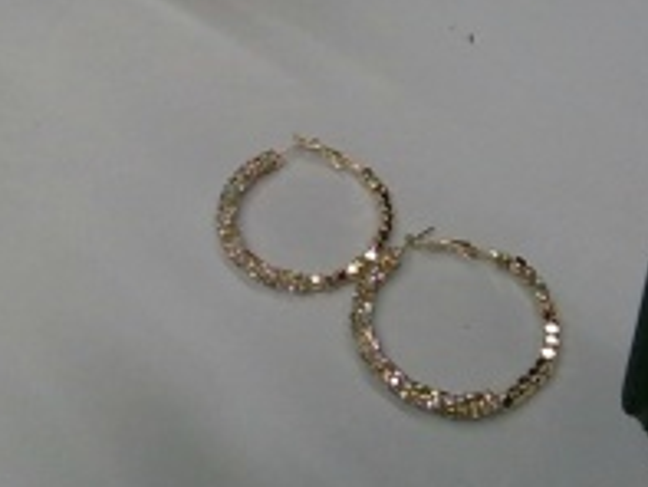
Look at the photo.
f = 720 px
- depth at the surface at (577, 304): 16.1 cm
- depth at the surface at (205, 297): 16.5 cm
- depth at the surface at (452, 465): 14.3 cm
